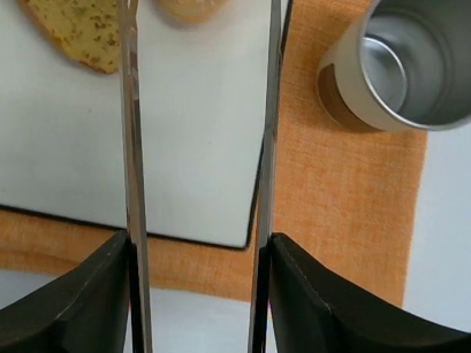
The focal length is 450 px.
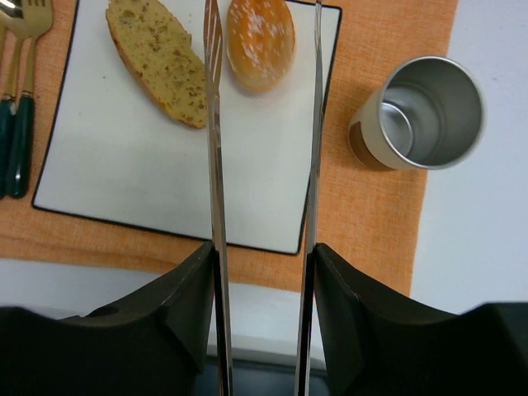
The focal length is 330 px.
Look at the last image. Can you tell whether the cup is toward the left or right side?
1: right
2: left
1
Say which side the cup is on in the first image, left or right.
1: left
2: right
2
